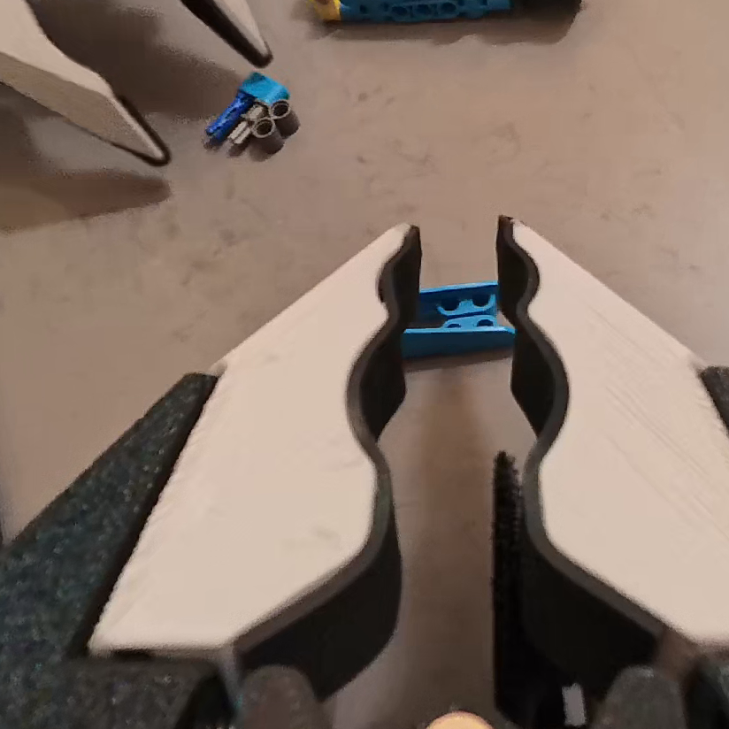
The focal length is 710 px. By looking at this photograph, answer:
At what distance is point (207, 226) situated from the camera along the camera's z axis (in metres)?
0.219

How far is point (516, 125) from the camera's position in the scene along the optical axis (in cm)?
20.5

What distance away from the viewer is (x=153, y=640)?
6.9 centimetres

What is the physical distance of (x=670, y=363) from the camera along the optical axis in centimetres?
9.1

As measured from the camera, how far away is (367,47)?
22.8 centimetres

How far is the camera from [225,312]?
208 mm

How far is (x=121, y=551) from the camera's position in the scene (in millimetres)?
77
